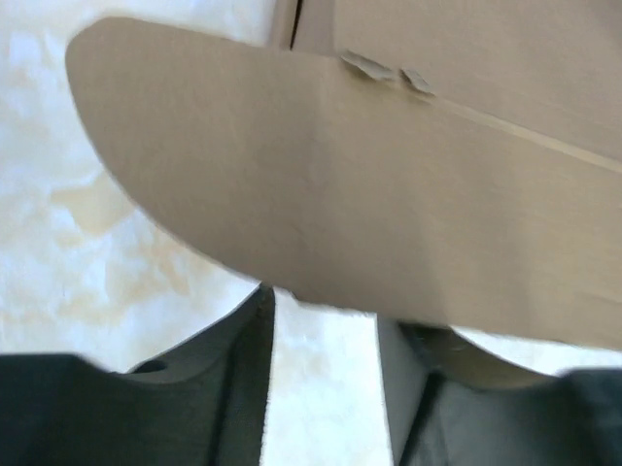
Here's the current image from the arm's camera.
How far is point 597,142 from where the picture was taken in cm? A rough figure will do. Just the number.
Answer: 14
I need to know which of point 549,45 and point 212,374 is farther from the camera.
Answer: point 549,45
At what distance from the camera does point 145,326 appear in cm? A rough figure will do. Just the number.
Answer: 22
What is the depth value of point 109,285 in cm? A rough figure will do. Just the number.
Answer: 21
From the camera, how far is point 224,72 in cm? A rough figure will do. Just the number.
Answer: 10
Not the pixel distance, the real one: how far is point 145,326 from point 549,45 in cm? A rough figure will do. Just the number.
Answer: 22
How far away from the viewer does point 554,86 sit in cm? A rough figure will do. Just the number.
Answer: 14
